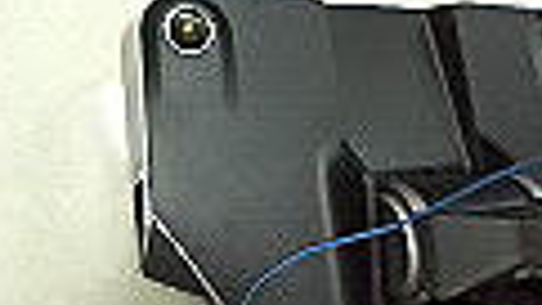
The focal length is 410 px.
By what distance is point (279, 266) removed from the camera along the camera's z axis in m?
0.407

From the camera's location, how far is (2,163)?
67.6 cm

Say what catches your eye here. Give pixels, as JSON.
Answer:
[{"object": "thin blue cable", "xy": [360, 239]}]

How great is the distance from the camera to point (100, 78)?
72.0 centimetres

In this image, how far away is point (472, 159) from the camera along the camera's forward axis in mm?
548

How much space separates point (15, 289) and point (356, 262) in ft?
1.882

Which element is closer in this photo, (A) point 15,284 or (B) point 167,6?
(B) point 167,6

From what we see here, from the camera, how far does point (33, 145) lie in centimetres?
68.8

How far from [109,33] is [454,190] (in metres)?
0.621

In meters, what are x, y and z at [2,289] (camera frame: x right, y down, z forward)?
(-0.433, 0.221, 0.666)

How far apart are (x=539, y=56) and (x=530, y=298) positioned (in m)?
0.410

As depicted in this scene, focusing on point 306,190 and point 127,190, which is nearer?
point 306,190

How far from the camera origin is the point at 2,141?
0.677 meters

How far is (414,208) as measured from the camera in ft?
1.260

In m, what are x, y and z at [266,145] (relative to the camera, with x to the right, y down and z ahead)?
(-0.005, -0.007, 0.445)

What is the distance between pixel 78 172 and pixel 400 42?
0.562 m

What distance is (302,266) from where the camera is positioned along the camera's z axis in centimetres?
41.6

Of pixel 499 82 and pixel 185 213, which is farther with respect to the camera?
pixel 499 82
